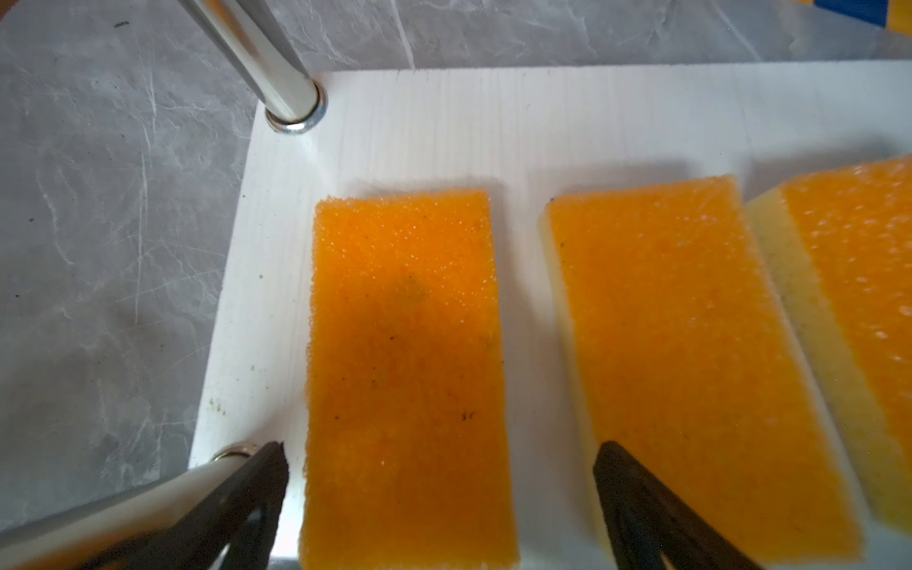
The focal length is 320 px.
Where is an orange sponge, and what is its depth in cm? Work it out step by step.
Pixel: (410, 503)
Edge pixels: (308, 380), (503, 379)
Apparent size = sqrt((503 - 308)**2 + (380 - 379)**2) = 195 px
Actual size ~ 6.7 cm
Depth = focal length * actual size / apparent size = 320 * 6.7 / 195 = 11.0 cm
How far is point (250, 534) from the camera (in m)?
0.082
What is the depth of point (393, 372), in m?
0.110
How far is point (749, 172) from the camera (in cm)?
14.4
